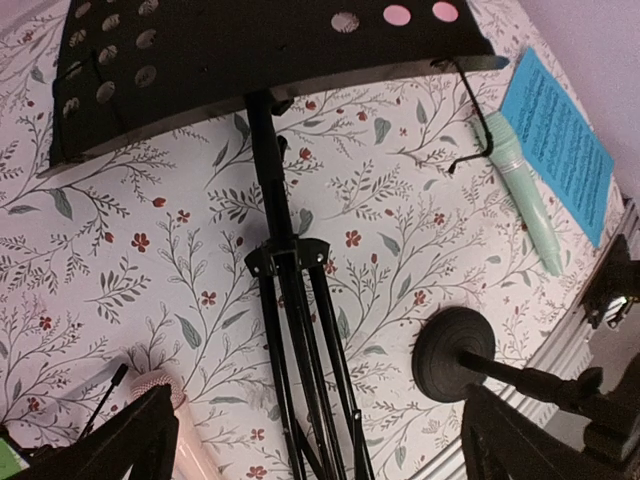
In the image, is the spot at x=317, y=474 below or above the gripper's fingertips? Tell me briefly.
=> In the image, the spot at x=317, y=474 is below the gripper's fingertips.
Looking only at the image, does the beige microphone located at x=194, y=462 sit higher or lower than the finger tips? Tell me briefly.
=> In the image, the beige microphone located at x=194, y=462 appears lower than the finger tips.
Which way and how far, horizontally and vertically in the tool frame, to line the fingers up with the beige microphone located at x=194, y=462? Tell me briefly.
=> Shift 4 inches to the left and 8 inches down.
